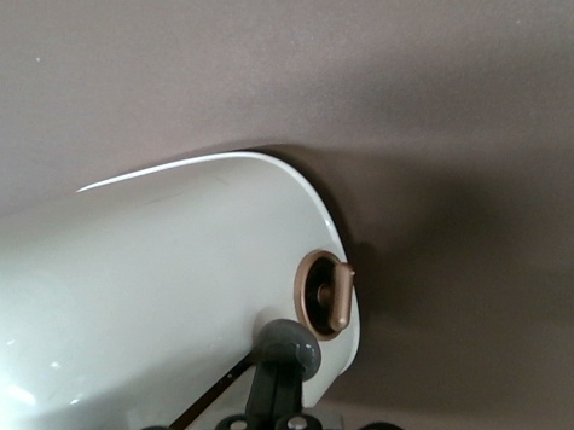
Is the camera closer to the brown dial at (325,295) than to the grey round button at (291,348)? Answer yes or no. No
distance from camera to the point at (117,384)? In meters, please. Roughly 0.129 m.
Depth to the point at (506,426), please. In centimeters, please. Around 22.2 cm.
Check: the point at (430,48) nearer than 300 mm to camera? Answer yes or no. Yes
